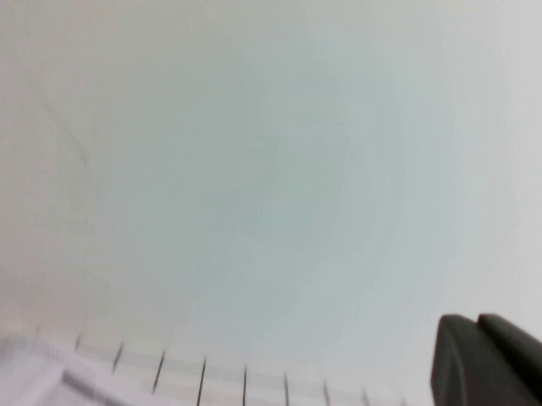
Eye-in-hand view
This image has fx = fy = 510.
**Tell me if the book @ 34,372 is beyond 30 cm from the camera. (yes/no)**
Yes.

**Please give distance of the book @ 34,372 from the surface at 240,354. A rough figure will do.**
Straight line: 22 cm.

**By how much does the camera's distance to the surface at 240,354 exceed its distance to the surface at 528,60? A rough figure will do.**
9 cm.

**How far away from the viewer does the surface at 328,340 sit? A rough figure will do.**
Estimated at 61 cm.

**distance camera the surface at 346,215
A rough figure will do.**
The camera is 57 cm from the surface at 346,215.

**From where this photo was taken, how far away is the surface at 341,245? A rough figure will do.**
It's about 58 cm away.

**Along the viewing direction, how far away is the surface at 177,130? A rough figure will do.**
Close to 54 cm.

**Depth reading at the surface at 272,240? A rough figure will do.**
I'd estimate 58 cm.

